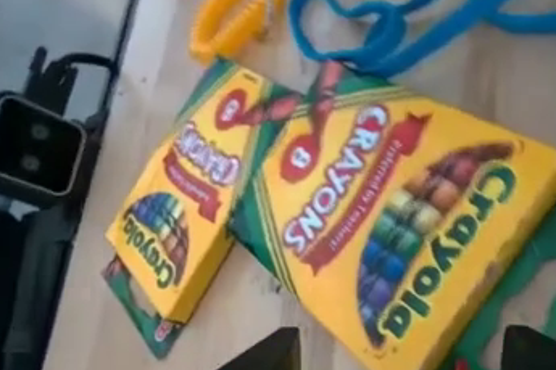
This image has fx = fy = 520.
1. Tool tip moves 2.1 cm along its heading. Still short of the yellow crayon box seen at column 400, row 197 afterwards? True or false?
True
